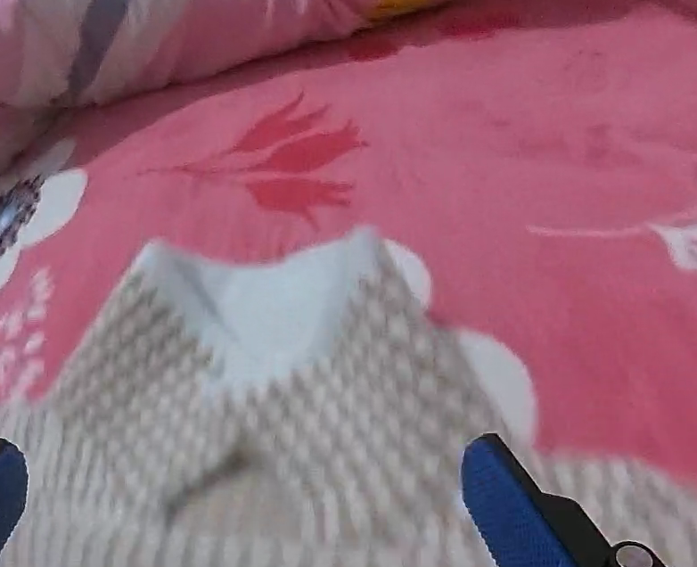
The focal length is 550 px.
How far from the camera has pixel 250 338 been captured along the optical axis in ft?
0.90

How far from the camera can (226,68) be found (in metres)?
0.49

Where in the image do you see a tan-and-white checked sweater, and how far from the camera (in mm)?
(275, 557), 182 mm

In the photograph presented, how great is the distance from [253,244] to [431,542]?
22.9 cm

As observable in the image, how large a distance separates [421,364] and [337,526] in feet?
0.24

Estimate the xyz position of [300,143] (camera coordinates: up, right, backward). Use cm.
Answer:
(10.3, -3.3, -39.6)

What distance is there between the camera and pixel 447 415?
0.678ft

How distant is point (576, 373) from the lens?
23.6 cm

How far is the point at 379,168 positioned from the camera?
0.36 metres

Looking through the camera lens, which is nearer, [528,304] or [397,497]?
[397,497]

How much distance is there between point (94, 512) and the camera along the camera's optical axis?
0.22 metres

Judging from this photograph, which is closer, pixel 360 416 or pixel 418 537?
pixel 418 537

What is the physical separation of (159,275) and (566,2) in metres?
0.41

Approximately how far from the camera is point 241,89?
1.533 ft

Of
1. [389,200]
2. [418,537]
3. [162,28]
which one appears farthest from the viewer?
[162,28]

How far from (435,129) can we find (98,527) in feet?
1.03

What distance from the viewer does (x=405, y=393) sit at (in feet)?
0.72

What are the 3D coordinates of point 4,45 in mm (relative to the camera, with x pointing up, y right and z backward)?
(237, -322, -417)
